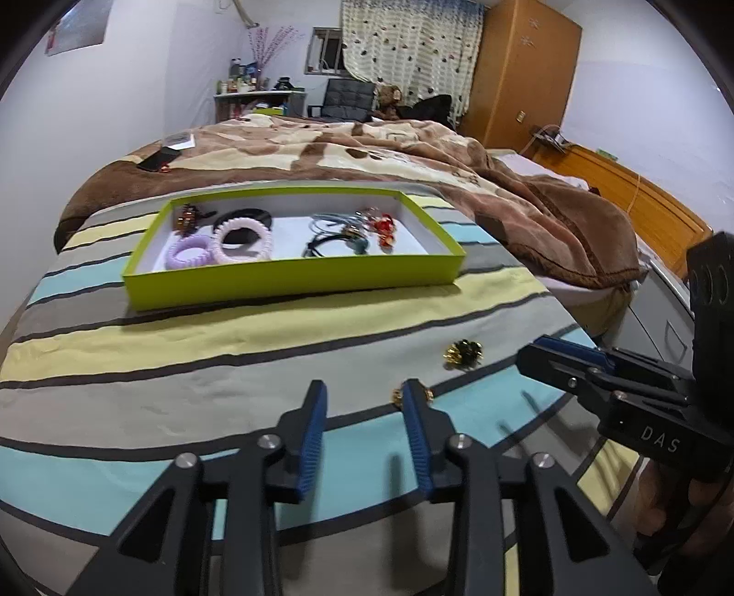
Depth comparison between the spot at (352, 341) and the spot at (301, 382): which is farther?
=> The spot at (352, 341)
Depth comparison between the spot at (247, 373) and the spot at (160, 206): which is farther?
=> The spot at (160, 206)
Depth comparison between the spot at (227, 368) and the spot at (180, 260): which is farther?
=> The spot at (180, 260)
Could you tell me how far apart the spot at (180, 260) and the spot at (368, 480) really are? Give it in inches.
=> 9.2 inches
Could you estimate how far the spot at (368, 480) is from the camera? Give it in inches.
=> 4.7 inches
